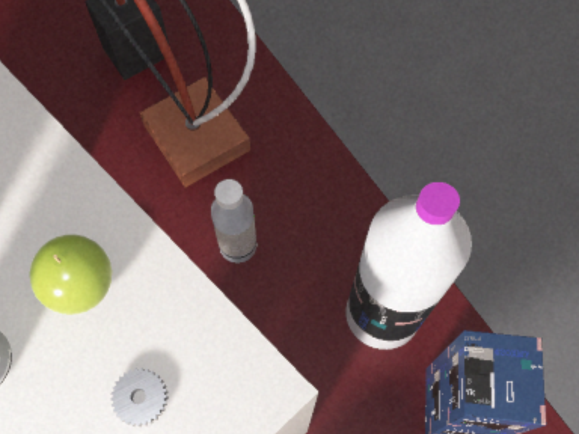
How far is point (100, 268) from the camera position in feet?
1.594

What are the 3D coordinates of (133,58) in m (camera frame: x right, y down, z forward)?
(-0.223, -0.227, 0.913)

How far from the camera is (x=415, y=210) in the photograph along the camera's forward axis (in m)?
0.528

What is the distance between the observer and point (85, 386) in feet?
1.614

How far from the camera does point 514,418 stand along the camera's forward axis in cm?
57.6

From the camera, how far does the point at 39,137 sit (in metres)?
0.588

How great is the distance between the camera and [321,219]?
848mm

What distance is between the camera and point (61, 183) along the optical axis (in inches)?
22.37

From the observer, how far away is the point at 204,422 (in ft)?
1.581
